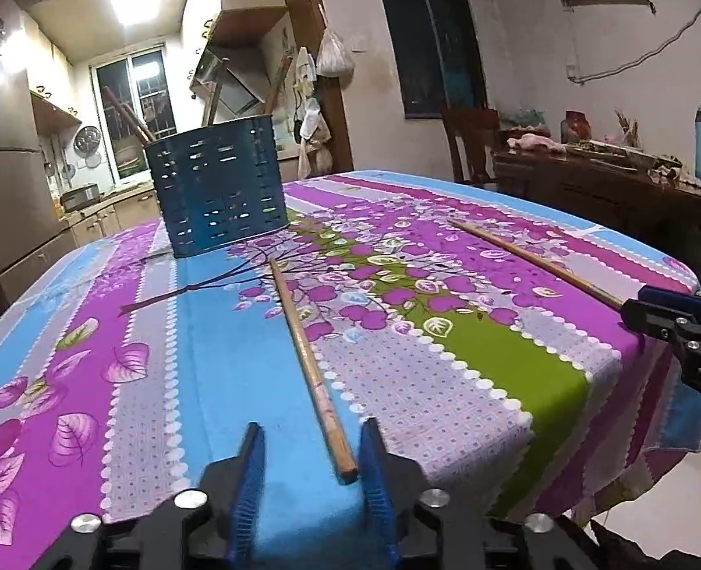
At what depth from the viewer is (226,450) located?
0.127 meters

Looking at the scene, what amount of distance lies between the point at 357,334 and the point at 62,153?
3.771m

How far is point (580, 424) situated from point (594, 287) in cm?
11.0

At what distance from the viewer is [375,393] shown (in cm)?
15.2

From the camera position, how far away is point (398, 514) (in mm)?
66

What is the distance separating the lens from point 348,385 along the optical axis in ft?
0.523

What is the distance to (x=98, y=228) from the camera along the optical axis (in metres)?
1.876

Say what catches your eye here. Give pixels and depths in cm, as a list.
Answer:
- blue perforated utensil holder (219,194): 37.7 cm

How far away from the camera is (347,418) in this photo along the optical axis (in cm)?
14.0

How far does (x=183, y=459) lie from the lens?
122 millimetres

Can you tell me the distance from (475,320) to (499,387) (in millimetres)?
58

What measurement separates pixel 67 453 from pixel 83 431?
0.054ft

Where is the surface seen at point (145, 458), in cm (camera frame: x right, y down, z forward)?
(-8.7, 7.3, 12.2)

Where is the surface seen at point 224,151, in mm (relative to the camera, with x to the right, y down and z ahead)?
(-134, -152, 362)

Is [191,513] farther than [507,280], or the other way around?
[507,280]

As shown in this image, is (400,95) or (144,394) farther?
(400,95)

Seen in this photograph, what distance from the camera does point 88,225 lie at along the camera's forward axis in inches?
64.56

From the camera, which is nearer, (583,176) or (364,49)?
(583,176)
